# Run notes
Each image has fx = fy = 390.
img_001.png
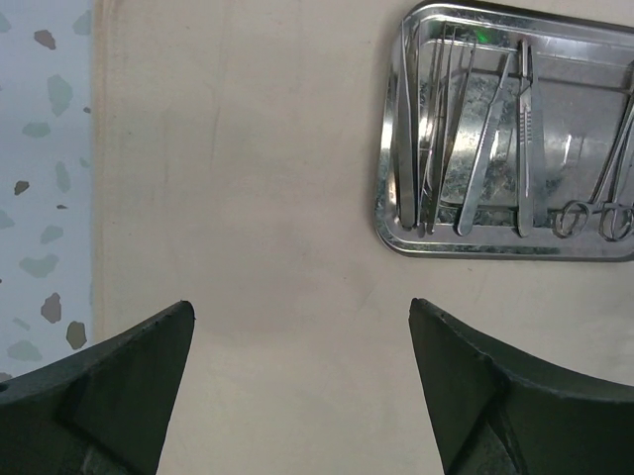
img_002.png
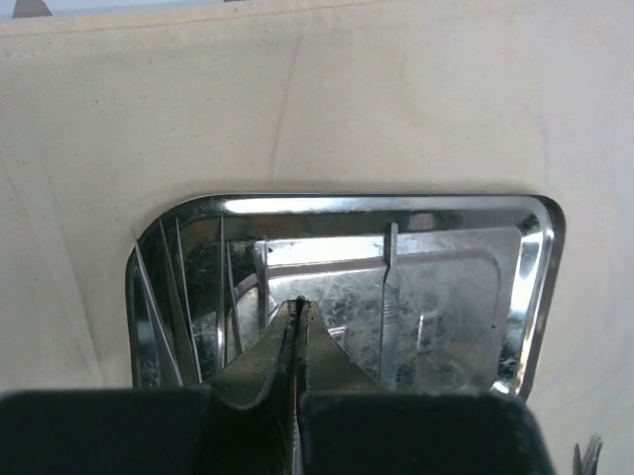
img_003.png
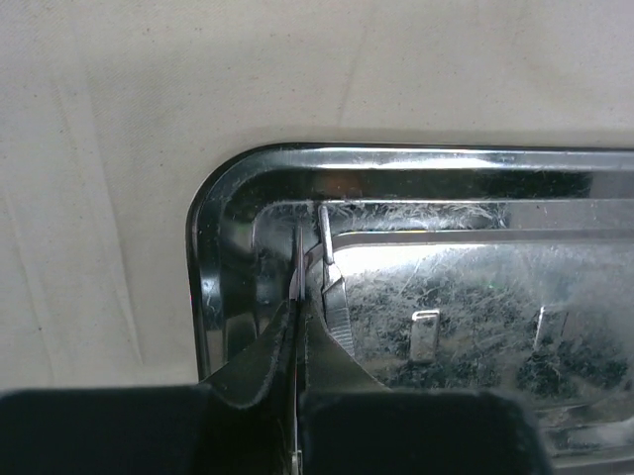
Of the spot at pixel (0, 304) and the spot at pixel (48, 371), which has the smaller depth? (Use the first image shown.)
The spot at pixel (48, 371) is the nearer one.
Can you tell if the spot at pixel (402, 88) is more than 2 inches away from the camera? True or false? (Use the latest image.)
true
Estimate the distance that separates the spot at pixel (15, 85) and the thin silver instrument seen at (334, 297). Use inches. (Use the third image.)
Just about 5.1 inches.
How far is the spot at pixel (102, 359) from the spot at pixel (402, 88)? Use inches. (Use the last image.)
Around 6.1 inches.
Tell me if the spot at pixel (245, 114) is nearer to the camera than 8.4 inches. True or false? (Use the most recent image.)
true
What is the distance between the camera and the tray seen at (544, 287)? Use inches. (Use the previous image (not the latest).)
Roughly 10.1 inches.
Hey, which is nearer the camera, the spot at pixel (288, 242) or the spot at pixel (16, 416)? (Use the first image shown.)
The spot at pixel (16, 416) is in front.
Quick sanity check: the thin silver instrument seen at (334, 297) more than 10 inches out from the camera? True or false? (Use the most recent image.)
false
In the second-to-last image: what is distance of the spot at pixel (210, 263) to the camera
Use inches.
That's 6.3 inches.
